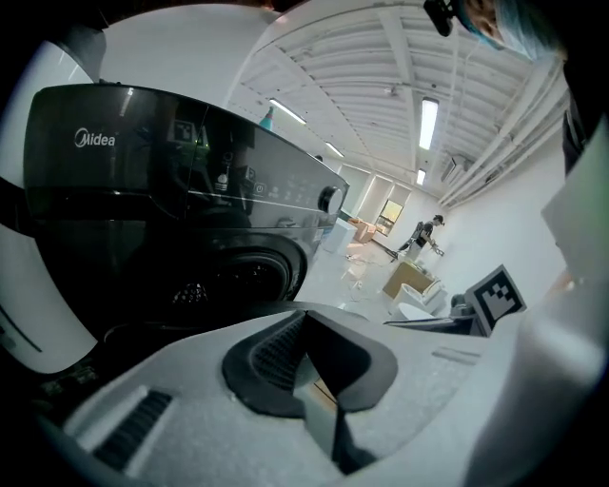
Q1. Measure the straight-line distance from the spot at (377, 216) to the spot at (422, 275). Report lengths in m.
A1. 3.93 m

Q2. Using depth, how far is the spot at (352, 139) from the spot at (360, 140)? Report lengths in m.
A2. 0.28 m

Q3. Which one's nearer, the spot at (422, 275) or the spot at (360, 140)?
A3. the spot at (422, 275)

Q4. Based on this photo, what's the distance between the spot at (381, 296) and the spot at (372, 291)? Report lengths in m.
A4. 0.17 m

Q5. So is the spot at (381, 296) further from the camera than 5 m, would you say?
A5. no

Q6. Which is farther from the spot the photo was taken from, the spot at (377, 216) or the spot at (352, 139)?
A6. the spot at (377, 216)

